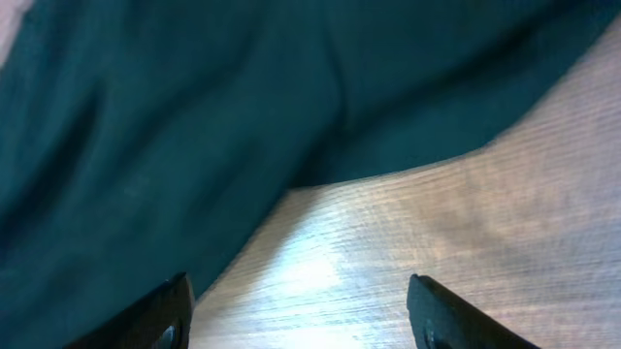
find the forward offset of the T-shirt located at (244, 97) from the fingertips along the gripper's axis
11.3 cm

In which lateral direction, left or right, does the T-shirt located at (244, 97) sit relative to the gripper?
left

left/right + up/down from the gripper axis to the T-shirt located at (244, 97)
3.8 cm left; 3.5 cm up

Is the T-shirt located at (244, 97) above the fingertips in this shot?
yes

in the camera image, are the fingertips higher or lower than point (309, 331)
higher

